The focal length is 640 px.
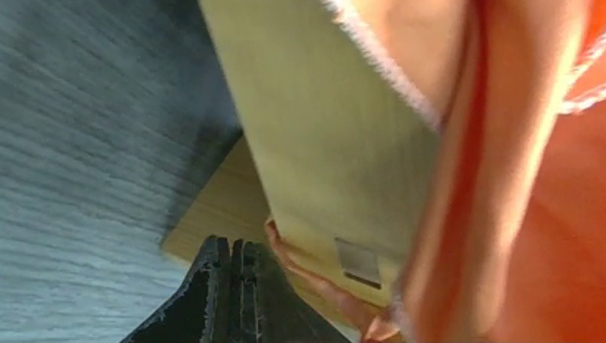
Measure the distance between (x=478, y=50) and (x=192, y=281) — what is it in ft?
0.206

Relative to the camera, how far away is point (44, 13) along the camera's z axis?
0.488 feet

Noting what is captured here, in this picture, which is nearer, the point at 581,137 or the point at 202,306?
the point at 202,306

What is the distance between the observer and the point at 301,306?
9.8cm

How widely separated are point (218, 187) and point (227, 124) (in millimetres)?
24

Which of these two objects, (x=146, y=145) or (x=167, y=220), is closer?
(x=146, y=145)

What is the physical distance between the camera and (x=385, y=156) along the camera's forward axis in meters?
0.135

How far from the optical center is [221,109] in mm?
235

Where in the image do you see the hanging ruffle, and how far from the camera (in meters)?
(540, 139), 0.104 meters

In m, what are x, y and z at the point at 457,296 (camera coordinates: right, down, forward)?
(0.030, 0.025, 0.128)

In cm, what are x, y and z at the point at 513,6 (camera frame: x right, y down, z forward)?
(3.2, -2.5, 9.8)

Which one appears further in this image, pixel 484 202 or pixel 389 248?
pixel 389 248

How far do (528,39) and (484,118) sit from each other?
0.061ft

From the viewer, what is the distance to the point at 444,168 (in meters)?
0.120

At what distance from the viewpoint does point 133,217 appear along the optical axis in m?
0.204

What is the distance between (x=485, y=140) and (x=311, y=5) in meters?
0.038

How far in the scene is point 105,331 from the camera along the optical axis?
0.209 m

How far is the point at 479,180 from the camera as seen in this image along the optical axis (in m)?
0.115
